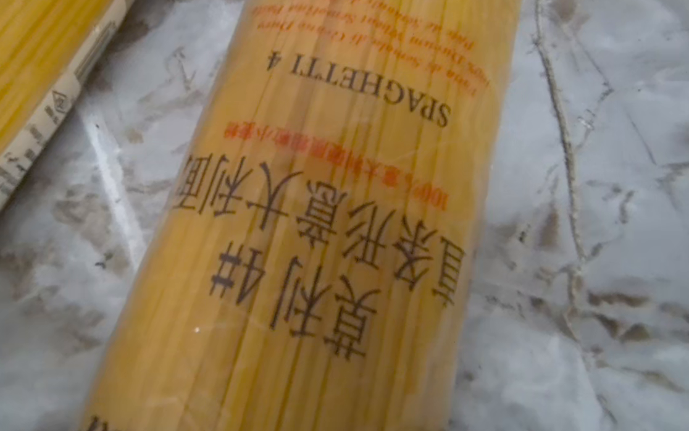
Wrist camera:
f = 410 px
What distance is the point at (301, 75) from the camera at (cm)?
Depth: 10.2 centimetres.
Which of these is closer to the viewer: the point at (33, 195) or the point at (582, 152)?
The point at (33, 195) is closest.
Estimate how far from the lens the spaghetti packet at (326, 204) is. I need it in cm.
Its depth is about 9.1 centimetres.
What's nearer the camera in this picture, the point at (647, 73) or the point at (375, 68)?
The point at (375, 68) is closest.
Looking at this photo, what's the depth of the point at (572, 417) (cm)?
Roughly 12.1 centimetres from the viewpoint.
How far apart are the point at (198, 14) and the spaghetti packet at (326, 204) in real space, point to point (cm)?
Roughly 8.7 centimetres in a straight line.
